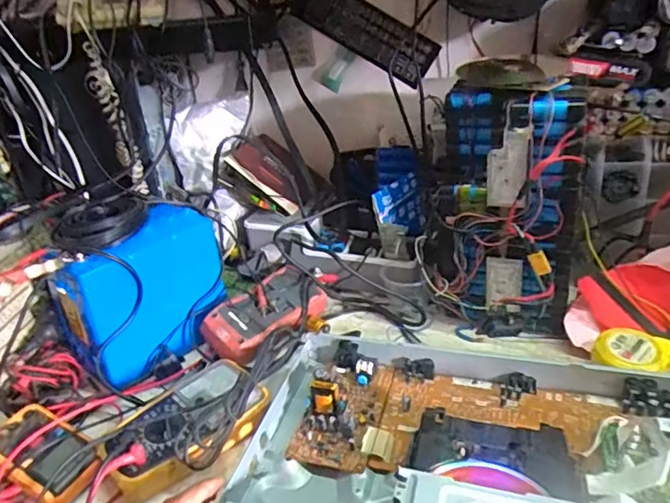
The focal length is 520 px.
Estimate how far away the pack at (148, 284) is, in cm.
64.6
